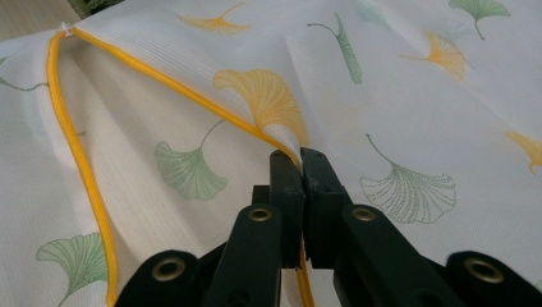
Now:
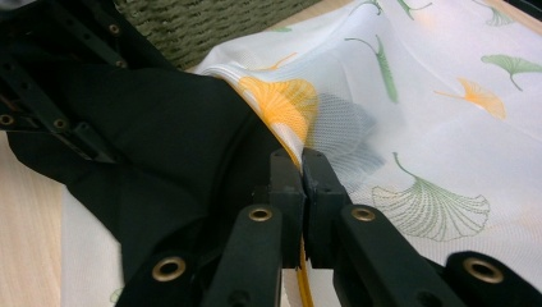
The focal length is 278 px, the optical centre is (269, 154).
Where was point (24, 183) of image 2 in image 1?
out of view
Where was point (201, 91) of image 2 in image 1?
moved
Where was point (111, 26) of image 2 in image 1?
moved
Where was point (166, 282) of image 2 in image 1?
on the gripper
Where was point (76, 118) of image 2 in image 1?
moved
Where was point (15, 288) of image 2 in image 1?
out of view
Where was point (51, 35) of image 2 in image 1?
moved
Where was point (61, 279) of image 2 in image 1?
out of view
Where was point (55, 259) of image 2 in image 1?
out of view
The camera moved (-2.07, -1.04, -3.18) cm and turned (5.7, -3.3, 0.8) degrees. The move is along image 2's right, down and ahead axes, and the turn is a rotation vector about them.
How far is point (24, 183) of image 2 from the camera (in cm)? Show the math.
Match in image 1: out of view, so can't triangulate
Depth: about 22.4 cm
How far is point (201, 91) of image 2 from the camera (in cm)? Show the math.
Match in image 1: it moved, so can't triangulate
Depth: about 17.9 cm
